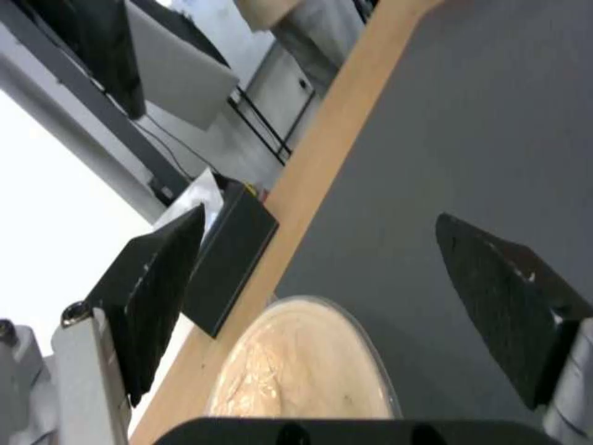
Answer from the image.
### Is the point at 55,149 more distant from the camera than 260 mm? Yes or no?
Yes

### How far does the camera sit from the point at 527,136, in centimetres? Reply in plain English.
Seen from the camera, the point at 527,136 lies at a depth of 25.8 cm.

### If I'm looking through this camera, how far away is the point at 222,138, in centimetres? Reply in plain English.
The point at 222,138 appears at a camera distance of 276.7 cm.

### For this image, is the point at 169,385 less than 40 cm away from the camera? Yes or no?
No

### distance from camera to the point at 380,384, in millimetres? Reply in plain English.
Relative to the camera, the point at 380,384 sits at a depth of 167 mm.

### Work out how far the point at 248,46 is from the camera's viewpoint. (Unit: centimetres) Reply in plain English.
The estimated depth of the point at 248,46 from the camera is 257.8 cm.

